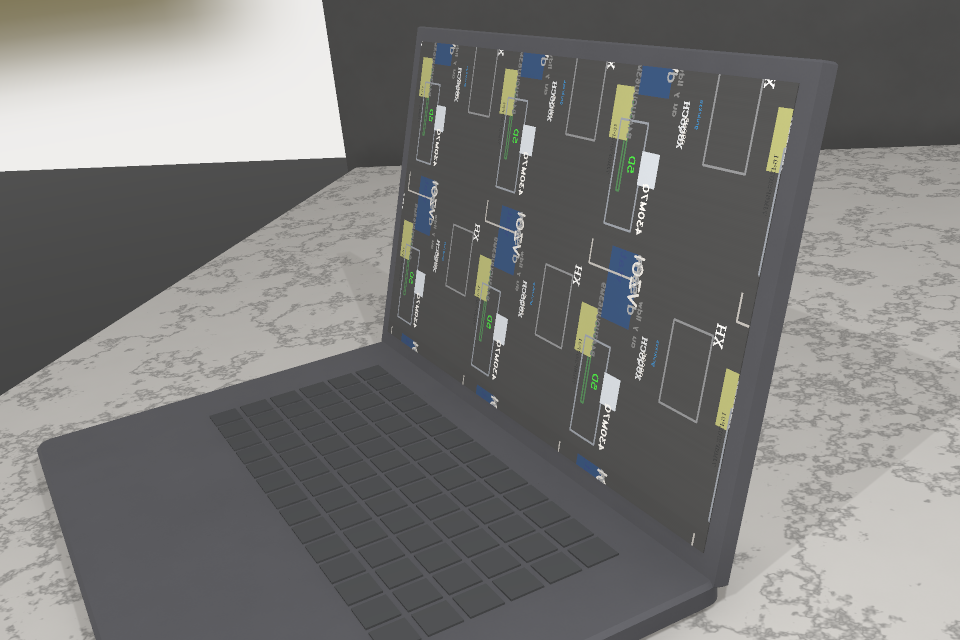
- Let me know the depth of the laptop at pixel (x=493, y=374). Give it in meters.
- 0.575 m
- Need depth of pixel (x=841, y=616) from the camera. Give it in meters.
- 0.413 m
- Estimate the camera's range to pixel (x=173, y=440). Give it in meters.
- 0.596 m
- So how far away from us is pixel (x=812, y=301) in this picture? Give it in meters.
- 0.724 m
- Determine the distance from the laptop at pixel (x=493, y=374) to pixel (x=448, y=279). Give it in meters.
- 0.076 m
